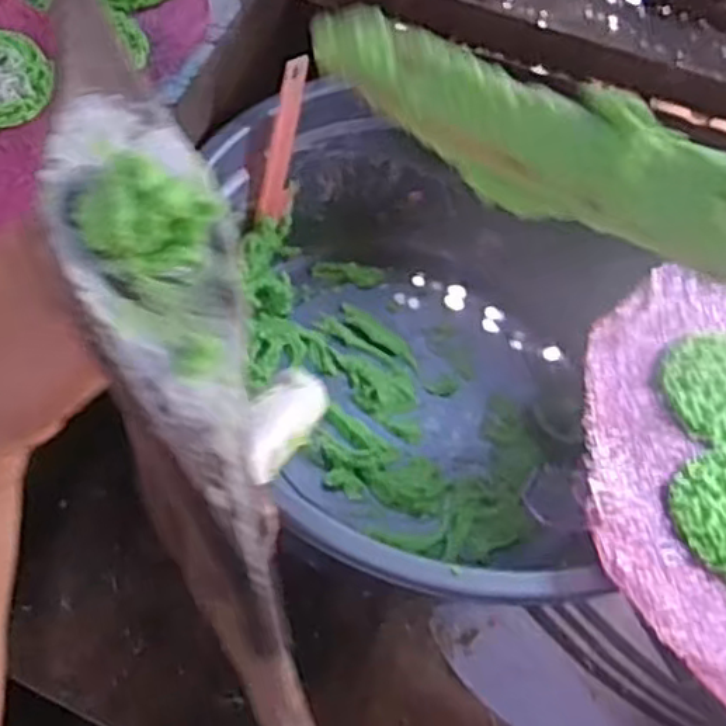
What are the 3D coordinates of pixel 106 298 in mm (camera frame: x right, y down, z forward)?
(-77, -19, 251)

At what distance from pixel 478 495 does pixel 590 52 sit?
1.305 feet

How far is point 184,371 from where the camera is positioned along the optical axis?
0.254m

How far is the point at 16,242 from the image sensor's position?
0.928 ft

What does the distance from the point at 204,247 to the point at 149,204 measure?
31 mm

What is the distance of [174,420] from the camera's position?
0.802 ft

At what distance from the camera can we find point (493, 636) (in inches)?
26.65

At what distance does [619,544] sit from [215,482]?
0.335 metres

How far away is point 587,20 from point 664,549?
502 mm

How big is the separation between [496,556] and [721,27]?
21.01 inches

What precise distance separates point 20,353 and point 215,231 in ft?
0.254

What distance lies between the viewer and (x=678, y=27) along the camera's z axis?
2.749 ft

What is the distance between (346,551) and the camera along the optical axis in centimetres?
50.6

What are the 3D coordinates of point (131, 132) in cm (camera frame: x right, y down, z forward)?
(-8.1, -8.0, 29.2)

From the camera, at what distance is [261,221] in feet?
2.375

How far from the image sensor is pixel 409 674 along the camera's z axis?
653 millimetres

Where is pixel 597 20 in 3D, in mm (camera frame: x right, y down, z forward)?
(203, -309, 826)

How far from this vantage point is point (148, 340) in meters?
0.252
